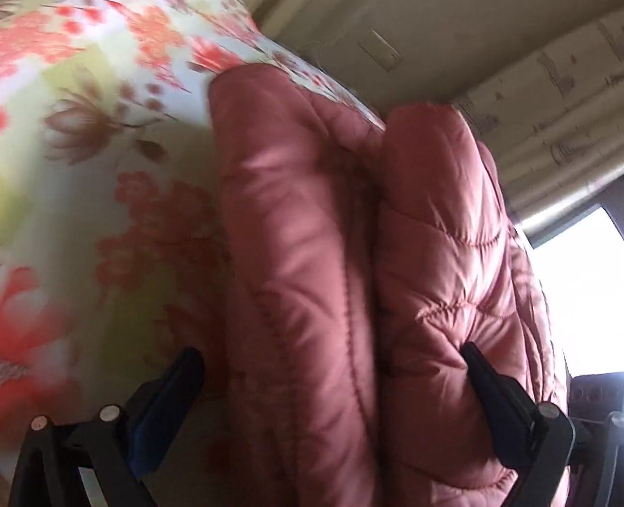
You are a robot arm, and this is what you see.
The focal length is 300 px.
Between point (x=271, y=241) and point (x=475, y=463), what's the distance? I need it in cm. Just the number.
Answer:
9.9
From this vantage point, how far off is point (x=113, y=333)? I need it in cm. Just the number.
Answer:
9.9
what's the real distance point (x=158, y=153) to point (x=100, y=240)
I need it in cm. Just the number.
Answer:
6.9
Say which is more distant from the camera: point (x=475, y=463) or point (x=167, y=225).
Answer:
point (x=167, y=225)
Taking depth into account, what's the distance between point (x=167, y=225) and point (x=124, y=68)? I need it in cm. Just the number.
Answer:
13.4
